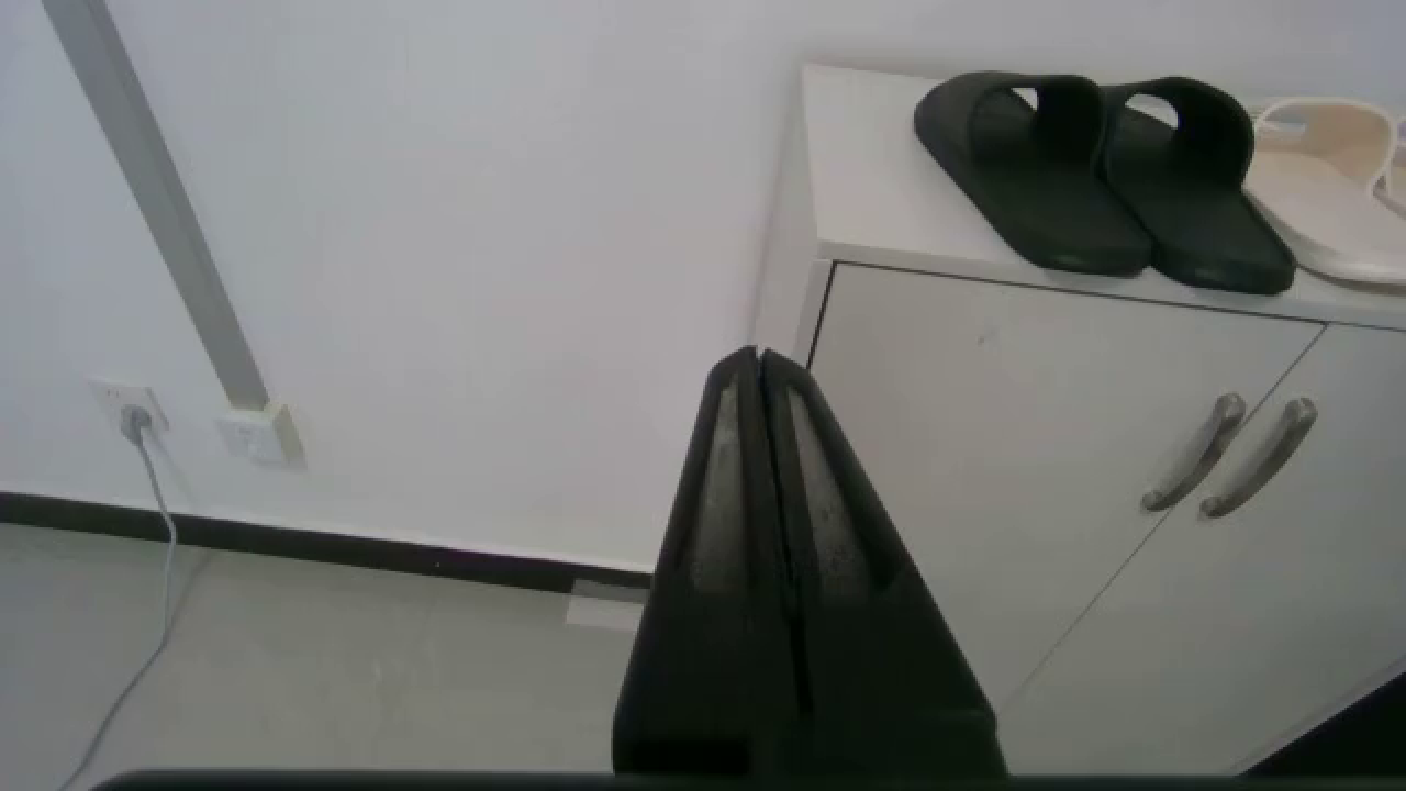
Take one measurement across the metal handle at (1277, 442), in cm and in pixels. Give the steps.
True size ≈ 8.8 cm
Edge pixels: (1214, 517), (1313, 402)
Apparent size = √((1313 - 1214)² + (517 - 402)²) = 152 px
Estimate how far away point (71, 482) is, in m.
0.94
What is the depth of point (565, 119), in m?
0.59
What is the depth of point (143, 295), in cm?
73.0
